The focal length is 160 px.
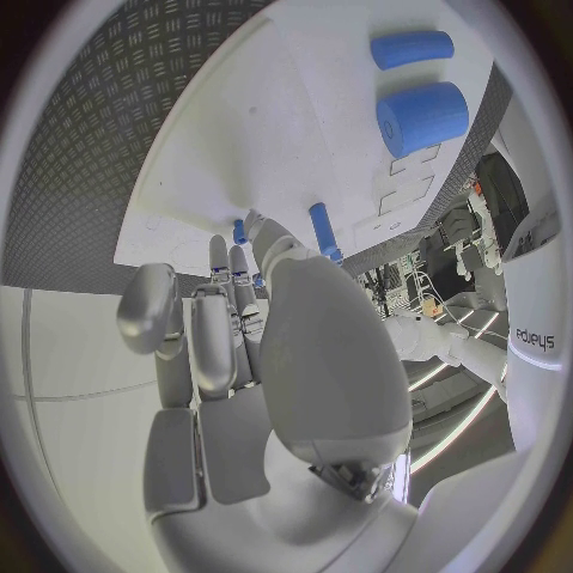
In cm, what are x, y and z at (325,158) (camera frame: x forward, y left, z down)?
(10.3, -3.0, -7.6)

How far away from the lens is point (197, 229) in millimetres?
135

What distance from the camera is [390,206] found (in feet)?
0.51

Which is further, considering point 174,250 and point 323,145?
point 174,250

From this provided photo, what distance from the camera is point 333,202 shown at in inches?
6.18

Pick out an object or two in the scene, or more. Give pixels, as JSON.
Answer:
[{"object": "cylinders", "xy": [420, 114]}]

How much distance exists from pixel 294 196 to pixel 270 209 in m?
0.02

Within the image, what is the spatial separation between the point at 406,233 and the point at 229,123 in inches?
16.74

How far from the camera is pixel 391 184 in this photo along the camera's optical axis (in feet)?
0.42

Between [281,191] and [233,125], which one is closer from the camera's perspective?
[233,125]

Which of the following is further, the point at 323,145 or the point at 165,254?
the point at 165,254

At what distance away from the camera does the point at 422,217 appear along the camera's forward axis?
0.833 ft

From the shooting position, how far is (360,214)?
0.19 metres

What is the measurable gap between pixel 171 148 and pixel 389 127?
0.428 ft

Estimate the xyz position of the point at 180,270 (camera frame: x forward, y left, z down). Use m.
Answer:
(0.197, 0.150, -0.018)

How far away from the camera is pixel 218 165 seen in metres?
0.09

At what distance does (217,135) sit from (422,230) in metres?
0.50

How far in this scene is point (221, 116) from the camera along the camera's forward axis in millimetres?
60
